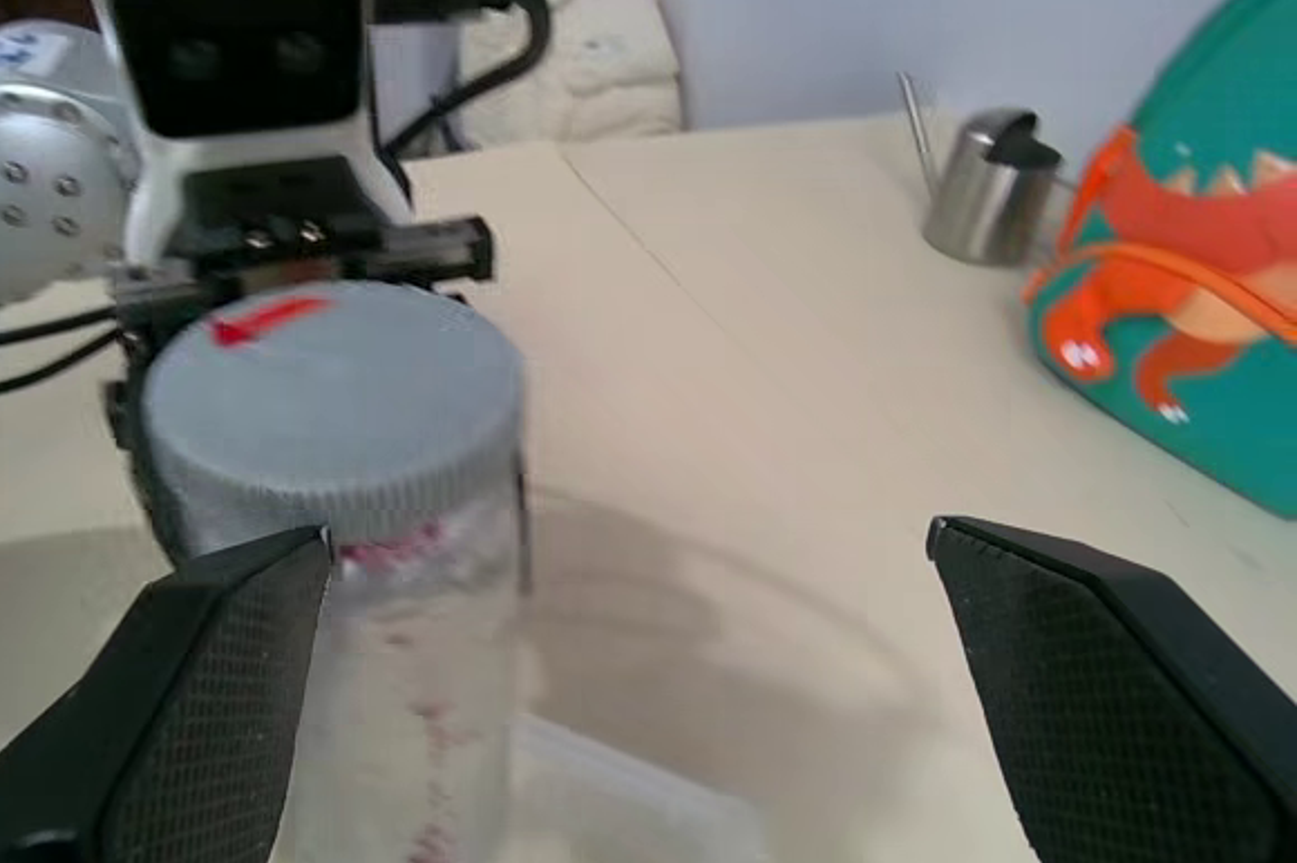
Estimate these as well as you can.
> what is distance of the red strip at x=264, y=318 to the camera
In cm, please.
That's 12.7 cm.
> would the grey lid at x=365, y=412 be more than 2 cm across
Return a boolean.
true
